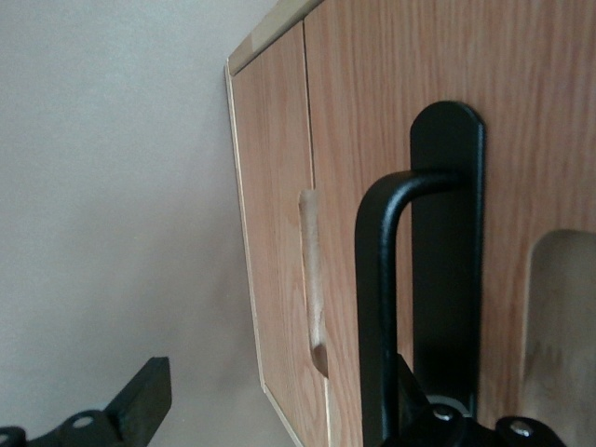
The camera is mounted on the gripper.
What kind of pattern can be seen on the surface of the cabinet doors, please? Streaky wood grain.
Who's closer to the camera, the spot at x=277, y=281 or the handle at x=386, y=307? the handle at x=386, y=307
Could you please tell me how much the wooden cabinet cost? I'm afraid the photo can't tell me what the cabinet cost.
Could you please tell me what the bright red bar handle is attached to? The bar handle is actually black, not red, and it's attached to a wooden panel.
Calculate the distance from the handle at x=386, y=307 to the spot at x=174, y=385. 31.5 cm
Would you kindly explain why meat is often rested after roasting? Resting lets the juices settle back through the meat, so less is lost when it's carved.
